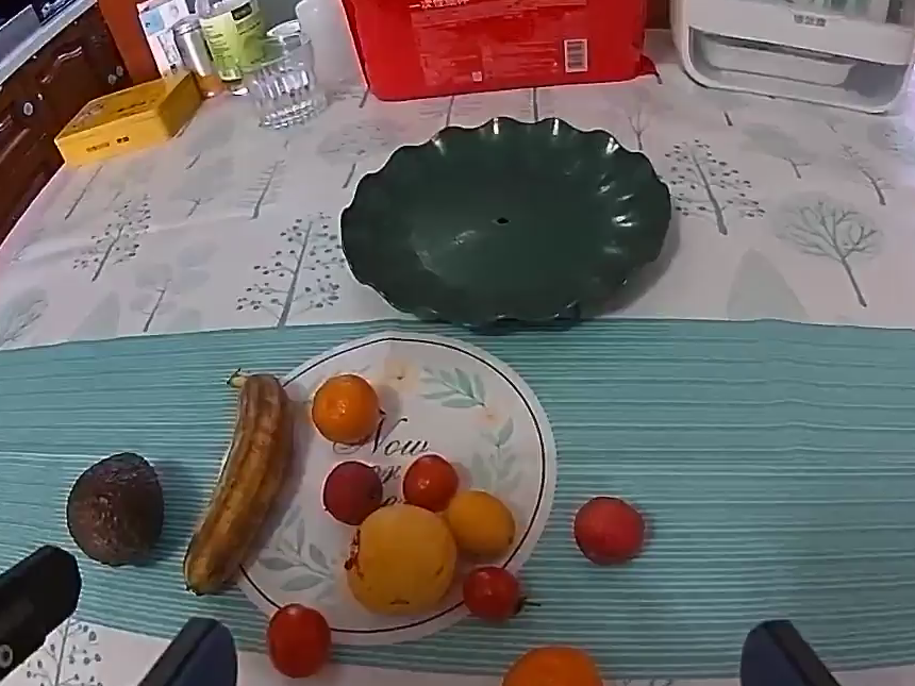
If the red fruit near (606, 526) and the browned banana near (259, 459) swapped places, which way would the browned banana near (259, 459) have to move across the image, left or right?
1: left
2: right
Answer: 2
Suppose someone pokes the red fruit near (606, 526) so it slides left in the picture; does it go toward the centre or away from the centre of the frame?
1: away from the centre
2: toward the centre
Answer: 2
